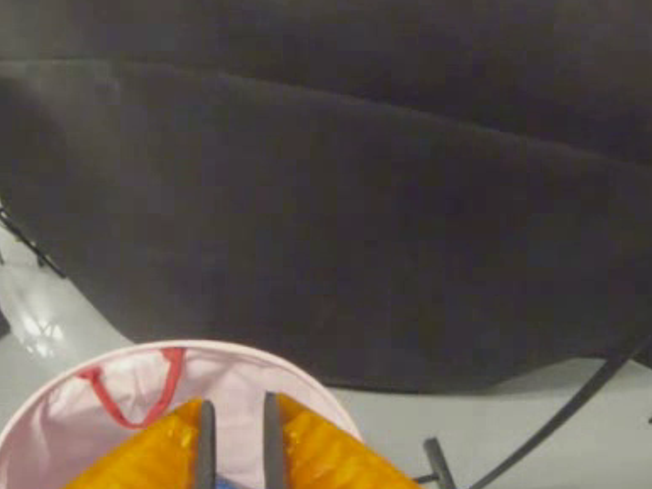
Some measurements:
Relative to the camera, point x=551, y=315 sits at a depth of 78.6 centimetres.
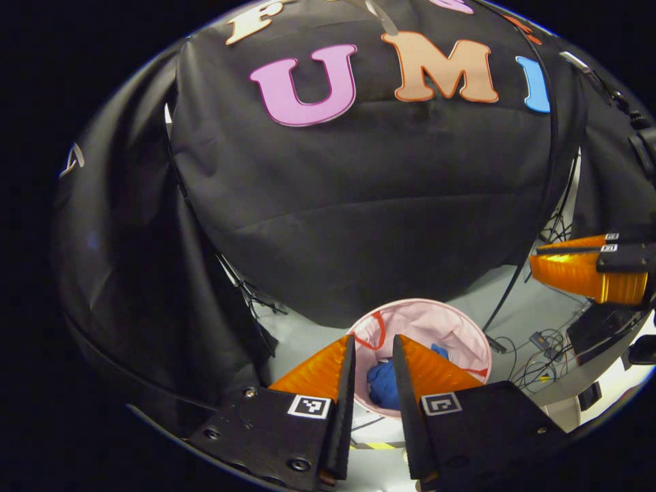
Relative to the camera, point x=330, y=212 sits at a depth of 64.7 centimetres.
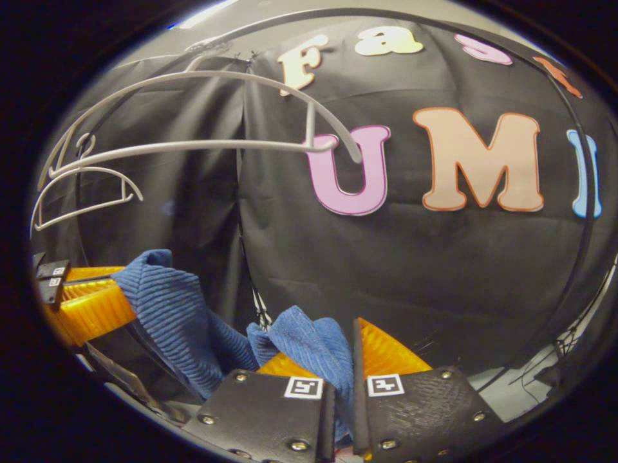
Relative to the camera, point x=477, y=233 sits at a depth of 38.9 centimetres.
